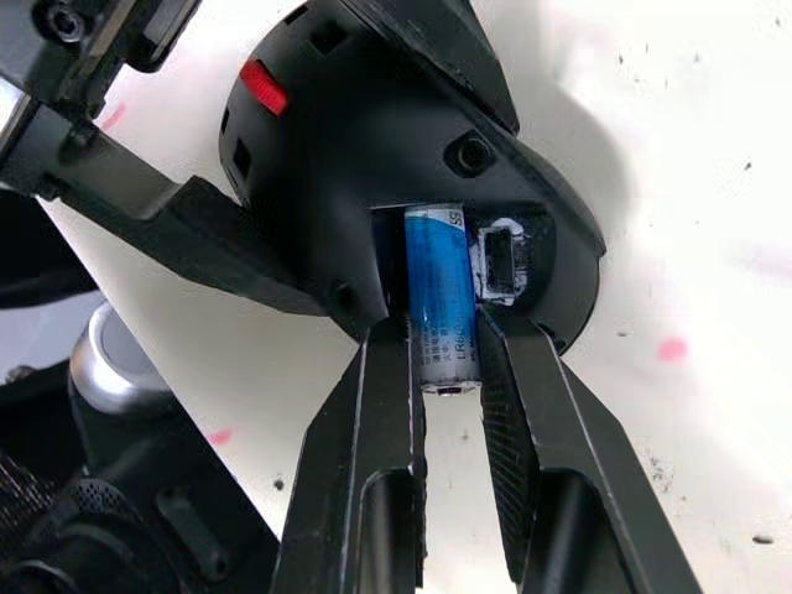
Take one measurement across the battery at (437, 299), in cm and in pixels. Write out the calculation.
True size: about 1.3 cm
Edge pixels: (410, 301), (474, 297)
Size in the image = sqrt((474 - 410)^2 + (301 - 297)^2) = 64 px
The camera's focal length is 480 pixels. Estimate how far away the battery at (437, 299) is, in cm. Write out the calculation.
Depth = focal length * true size / size in the image = 480 * 1.3 / 64 = 9.8 cm
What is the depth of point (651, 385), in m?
0.11
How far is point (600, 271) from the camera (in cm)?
11.0
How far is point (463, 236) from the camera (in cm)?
10.2
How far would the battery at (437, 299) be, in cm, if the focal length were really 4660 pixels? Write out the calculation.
Depth = focal length * true size / size in the image = 4660 * 1.3 / 64 = 94.7 cm
